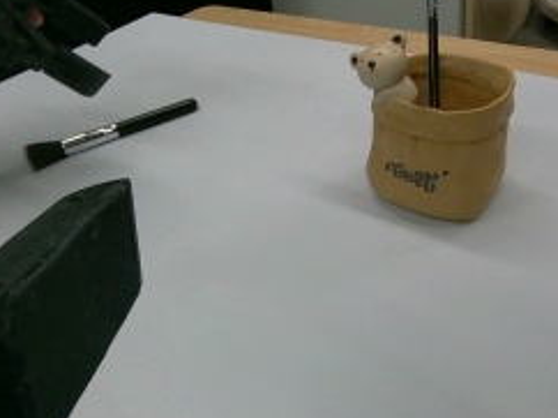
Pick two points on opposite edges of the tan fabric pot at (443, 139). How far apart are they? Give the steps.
True size ≈ 9.7 cm
Opposite edges: (426, 215), (450, 57)
Size in the image = √((450 - 426)² + (215 - 57)²) = 160 px
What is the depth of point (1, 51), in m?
0.33
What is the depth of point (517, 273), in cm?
25.9
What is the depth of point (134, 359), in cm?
24.8
